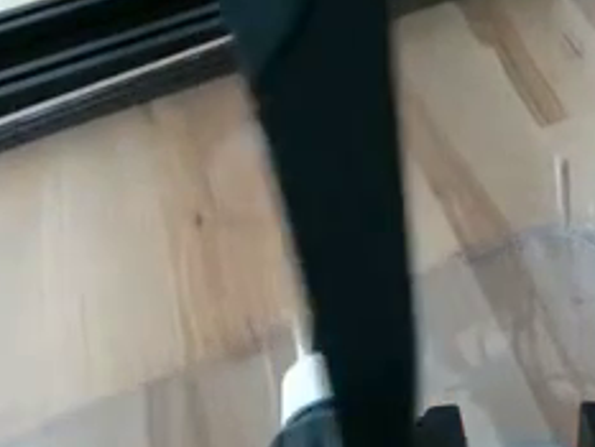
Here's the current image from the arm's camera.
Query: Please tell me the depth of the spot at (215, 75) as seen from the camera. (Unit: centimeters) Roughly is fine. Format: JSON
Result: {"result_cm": 35}
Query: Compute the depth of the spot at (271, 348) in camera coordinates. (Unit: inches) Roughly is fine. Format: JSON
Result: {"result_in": 10}
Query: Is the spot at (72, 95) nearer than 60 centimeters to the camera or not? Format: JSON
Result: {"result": true}
